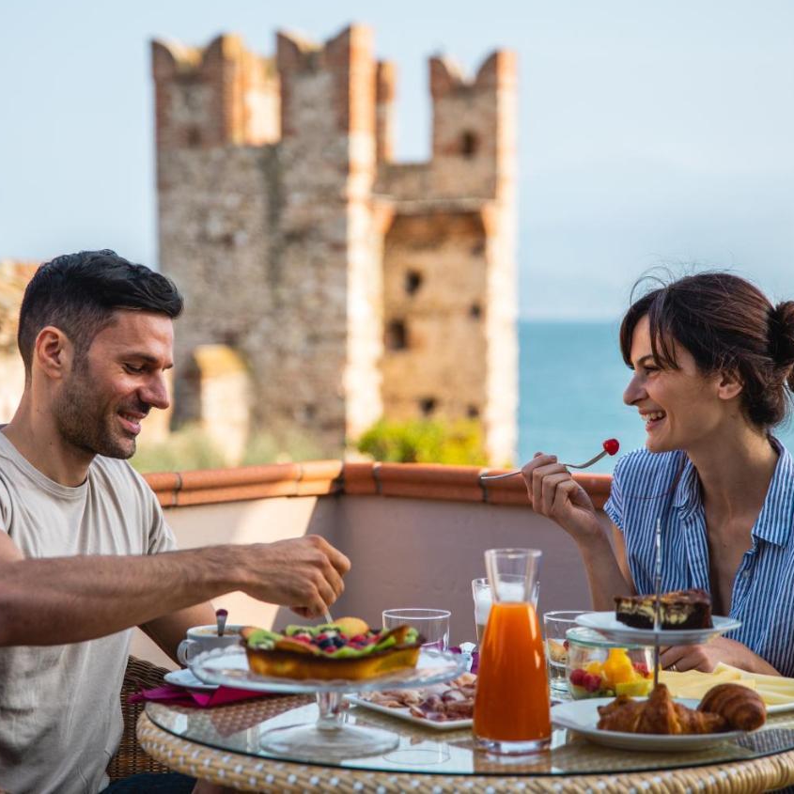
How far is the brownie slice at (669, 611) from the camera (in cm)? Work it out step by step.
Edges: (615, 614), (711, 608)
Real span ≈ 14.8 cm
Span in the image = √((711 − 615)² + (614 − 608)²) = 96 px
Focal length ≈ 1390 px
Depth = focal length × real span ÷ span in the image = 1390 × 14.8 ÷ 96 = 214.3 cm
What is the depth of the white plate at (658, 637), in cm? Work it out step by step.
Edges: (575, 620), (739, 627)
Real span ≈ 24.8 cm
Span in the image = √((739 − 575)² + (627 − 620)²) = 164 px
Depth = focal length × real span ÷ span in the image = 1390 × 24.8 ÷ 164 = 210.2 cm
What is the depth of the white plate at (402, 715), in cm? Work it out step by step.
Edges: (348, 701), (470, 727)
Real span ≈ 19.1 cm
Span in the image = √((470 − 348)² + (727 − 701)²) = 125 px
Depth = focal length × real span ÷ span in the image = 1390 × 19.1 ÷ 125 = 212.4 cm
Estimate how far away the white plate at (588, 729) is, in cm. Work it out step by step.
Edges: (553, 706), (714, 746)
Real span ≈ 23.7 cm
Span in the image = √((714 − 553)² + (746 − 706)²) = 166 px
Depth = focal length × real span ÷ span in the image = 1390 × 23.7 ÷ 166 = 198.5 cm
